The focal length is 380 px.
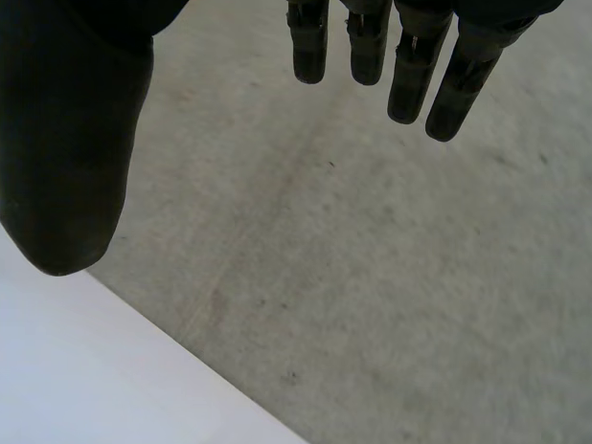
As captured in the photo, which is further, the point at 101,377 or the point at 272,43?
the point at 272,43

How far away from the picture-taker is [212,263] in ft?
2.295

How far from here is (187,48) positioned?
0.758m

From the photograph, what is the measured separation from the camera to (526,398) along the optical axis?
56.9 centimetres

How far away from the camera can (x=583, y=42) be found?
0.600 m

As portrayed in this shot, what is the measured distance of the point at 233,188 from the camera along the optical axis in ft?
2.316

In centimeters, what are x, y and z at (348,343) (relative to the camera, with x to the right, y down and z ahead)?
(8.7, 20.3, 63.3)

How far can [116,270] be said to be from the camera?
0.742 meters

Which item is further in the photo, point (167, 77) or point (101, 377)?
point (167, 77)

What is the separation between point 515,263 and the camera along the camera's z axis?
59.1cm

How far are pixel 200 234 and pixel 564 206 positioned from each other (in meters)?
0.612

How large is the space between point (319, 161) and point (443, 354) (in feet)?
1.248

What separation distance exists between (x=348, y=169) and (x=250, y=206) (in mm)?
188

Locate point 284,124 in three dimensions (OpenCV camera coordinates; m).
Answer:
(-0.022, -0.180, 0.697)

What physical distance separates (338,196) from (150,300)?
0.407m

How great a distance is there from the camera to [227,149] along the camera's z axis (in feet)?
2.349

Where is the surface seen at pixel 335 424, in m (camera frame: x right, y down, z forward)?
(0.066, 0.336, 0.625)

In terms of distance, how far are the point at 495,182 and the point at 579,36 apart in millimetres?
268

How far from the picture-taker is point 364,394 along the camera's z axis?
2.032ft

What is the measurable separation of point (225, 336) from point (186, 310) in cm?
9.0
